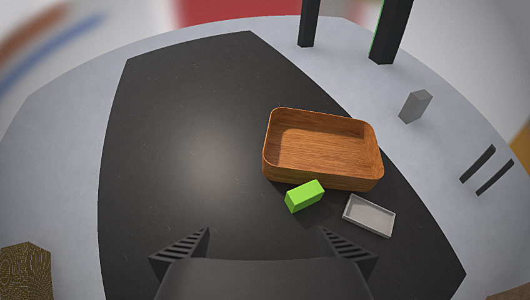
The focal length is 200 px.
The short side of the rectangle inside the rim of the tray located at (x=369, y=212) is 4.4 cm.
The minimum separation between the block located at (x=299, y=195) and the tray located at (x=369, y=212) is 4.8 cm.
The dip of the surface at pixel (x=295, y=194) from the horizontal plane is 0 deg.
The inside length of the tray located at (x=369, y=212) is 9.2 cm.
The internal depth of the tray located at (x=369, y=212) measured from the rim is 0.8 cm.
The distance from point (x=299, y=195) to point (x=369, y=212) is 13.8 cm.
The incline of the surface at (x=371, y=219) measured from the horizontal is 0 deg.
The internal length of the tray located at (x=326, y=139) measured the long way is 21.8 cm.
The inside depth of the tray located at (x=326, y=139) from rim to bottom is 4.4 cm.
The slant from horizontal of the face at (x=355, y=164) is 0 deg.
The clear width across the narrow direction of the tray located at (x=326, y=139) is 14.8 cm.
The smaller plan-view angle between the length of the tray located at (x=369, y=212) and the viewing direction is 62 deg.
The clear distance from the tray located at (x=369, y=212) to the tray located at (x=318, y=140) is 1.0 cm.
